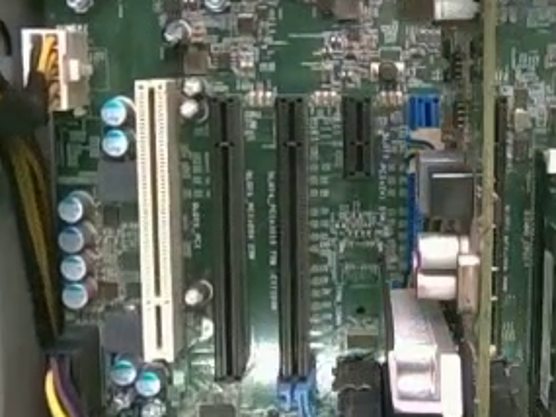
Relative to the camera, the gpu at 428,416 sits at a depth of 4.8 inches.
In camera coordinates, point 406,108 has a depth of 9.2 inches.
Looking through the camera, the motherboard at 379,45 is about 9.2 inches away.
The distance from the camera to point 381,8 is 9.1 inches.
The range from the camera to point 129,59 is 9.5 inches.
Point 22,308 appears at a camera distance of 9.7 inches.
